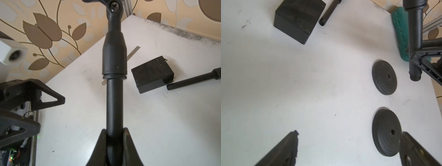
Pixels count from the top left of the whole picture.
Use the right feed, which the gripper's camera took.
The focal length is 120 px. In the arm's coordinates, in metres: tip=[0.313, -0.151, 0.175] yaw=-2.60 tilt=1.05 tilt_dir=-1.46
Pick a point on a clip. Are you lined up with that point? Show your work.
Clip: at (333, 6)
Spot straight below the gripper: (296, 134)
Error right in the image ≈ 0.040 m
Error up in the image ≈ 0.306 m
Image right, in the arm's axes = (cos(yaw), sin(yaw)) = (cos(-2.60), sin(-2.60)) = (-0.857, -0.516)
Image up, in the arm's axes = (-sin(yaw), cos(yaw)) = (0.516, -0.857)
Move = error right × image right + error up × image up = 0.040 × (-0.857, -0.516) + 0.306 × (0.516, -0.857) = (0.124, -0.283) m
New position = tip + move = (0.313, -0.151) + (0.124, -0.283) = (0.437, -0.434) m
Distance to move = √(0.124² + (-0.283)²) = 0.309 m
Lined up (within 0.02 m)? 0.309 ≥ 0.02, so no
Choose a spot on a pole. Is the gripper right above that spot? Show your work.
Pole: at (414, 24)
Spot straight below the gripper: (296, 134)
Error right in the image ≈ 0.081 m
Error up in the image ≈ 0.127 m
Image right, in the arm's axes = (cos(yaw), sin(yaw)) = (cos(-2.60), sin(-2.60)) = (-0.857, -0.516)
Image up, in the arm's axes = (-sin(yaw), cos(yaw)) = (0.516, -0.857)
Move = error right × image right + error up × image up = 0.081 × (-0.857, -0.516) + 0.127 × (0.516, -0.857) = (-0.004, -0.151) m
New position = tip + move = (0.313, -0.151) + (-0.004, -0.151) = (0.309, -0.302) m
Distance to move = √((-0.004)² + (-0.151)²) = 0.151 m
Lined up (within 0.02 m)? 0.151 ≥ 0.02, so no
